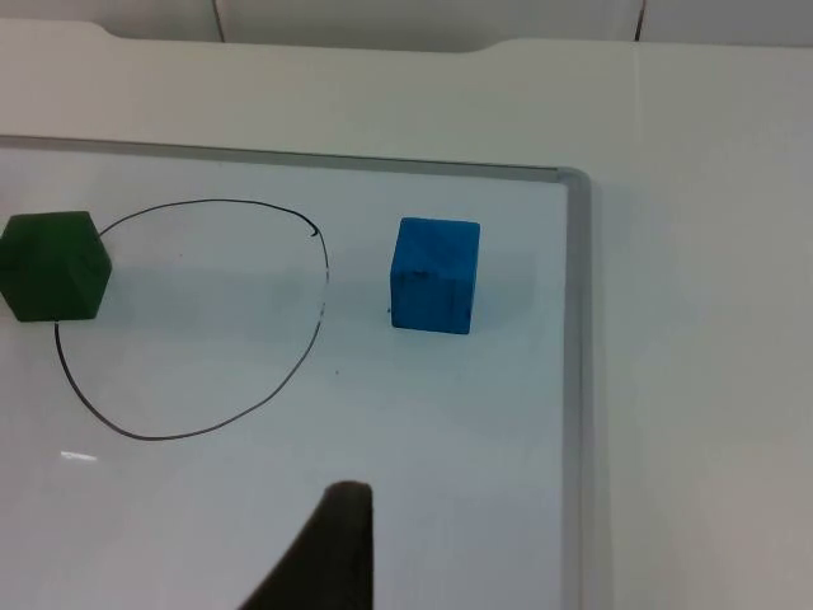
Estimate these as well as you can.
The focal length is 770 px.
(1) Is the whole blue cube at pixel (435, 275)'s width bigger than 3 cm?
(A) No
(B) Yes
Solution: B
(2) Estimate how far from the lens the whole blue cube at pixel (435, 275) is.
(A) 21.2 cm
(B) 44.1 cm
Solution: B
